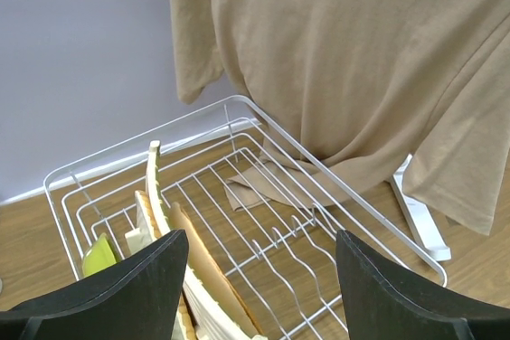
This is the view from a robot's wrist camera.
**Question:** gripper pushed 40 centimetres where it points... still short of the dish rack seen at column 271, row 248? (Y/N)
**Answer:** N

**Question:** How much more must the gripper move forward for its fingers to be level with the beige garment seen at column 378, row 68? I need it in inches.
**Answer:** Roughly 9.2 inches.

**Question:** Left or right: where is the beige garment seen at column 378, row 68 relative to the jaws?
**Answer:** Right, judging by the image.

